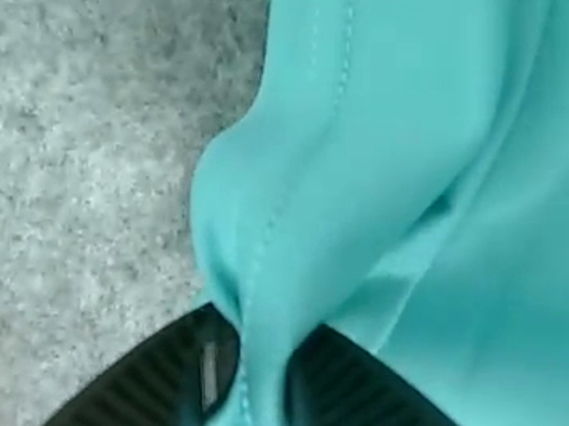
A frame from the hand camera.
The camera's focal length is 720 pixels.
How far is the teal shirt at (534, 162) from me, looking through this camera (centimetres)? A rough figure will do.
13 cm
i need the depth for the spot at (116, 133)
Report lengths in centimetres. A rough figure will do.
15 cm
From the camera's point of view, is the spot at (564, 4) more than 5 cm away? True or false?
true
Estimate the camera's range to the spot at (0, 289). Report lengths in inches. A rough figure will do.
6 in
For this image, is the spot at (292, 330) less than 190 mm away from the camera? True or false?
true
